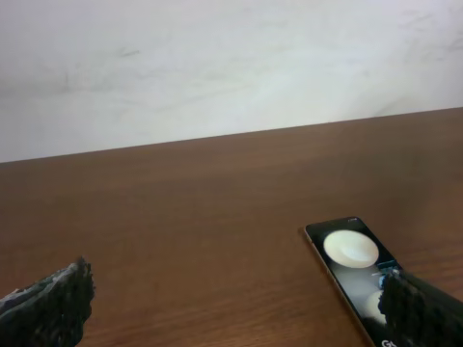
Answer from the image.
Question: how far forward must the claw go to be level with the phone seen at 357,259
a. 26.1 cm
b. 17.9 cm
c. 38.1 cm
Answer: b.

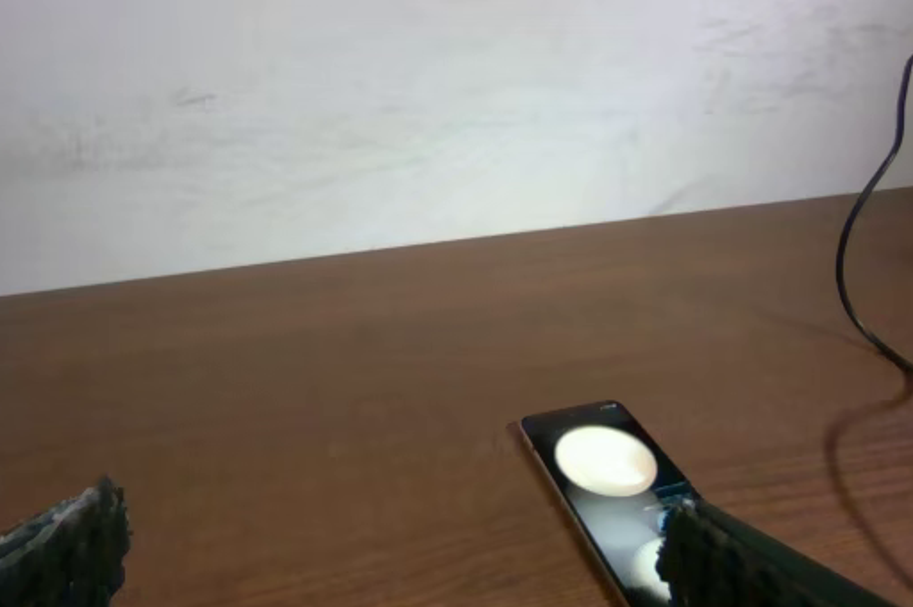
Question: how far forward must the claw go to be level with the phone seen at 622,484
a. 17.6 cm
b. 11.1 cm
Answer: a.

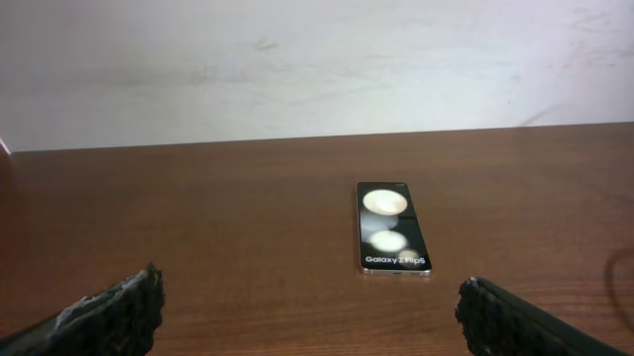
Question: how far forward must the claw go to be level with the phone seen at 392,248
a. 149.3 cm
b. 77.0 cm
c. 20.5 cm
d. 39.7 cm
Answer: c.

